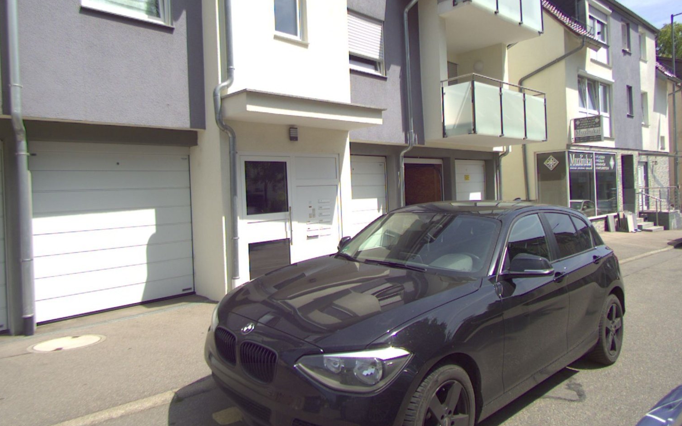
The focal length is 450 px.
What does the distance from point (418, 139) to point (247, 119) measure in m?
5.16

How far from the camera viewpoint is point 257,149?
22.4ft

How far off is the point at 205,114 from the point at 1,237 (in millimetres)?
3021

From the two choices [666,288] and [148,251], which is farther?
[666,288]

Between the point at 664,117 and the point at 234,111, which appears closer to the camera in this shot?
the point at 234,111

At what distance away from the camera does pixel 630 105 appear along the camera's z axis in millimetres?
19758

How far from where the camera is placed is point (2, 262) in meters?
5.09

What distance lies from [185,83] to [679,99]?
93.3ft

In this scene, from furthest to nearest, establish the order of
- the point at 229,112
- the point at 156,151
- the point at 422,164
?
the point at 422,164 > the point at 156,151 > the point at 229,112

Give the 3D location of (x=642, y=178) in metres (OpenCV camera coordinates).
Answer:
(12.74, -1.47, 20.43)

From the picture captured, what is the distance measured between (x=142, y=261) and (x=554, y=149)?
14.0 m

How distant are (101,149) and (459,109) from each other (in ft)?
24.3

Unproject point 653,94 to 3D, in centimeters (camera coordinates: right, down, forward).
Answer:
(1387, -512, 2136)

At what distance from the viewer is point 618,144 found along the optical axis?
59.9 ft

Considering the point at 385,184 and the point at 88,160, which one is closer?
the point at 88,160

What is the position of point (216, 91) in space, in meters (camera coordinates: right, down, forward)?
(-1.74, -1.63, 6.09)

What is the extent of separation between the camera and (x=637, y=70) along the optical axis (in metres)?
20.0

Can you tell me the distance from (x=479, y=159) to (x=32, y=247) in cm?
1197

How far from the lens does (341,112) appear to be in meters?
7.08

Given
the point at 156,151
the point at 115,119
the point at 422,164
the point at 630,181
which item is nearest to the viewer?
the point at 115,119

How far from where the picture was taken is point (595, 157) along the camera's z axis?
16849mm

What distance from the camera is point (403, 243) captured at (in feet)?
15.4

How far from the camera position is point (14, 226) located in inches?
195
